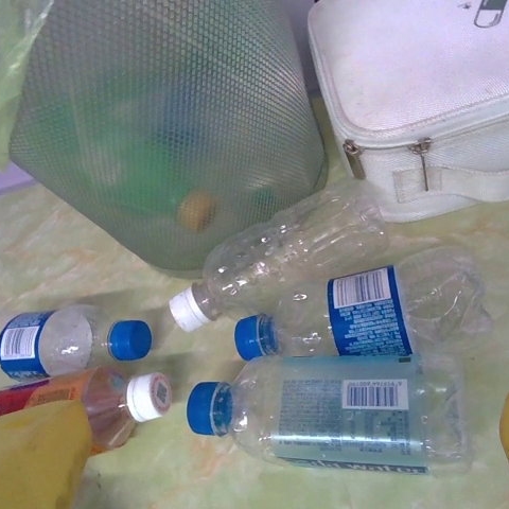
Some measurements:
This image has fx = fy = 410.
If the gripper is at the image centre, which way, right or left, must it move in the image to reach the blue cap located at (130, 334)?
left
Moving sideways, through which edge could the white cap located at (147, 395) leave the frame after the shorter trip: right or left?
left
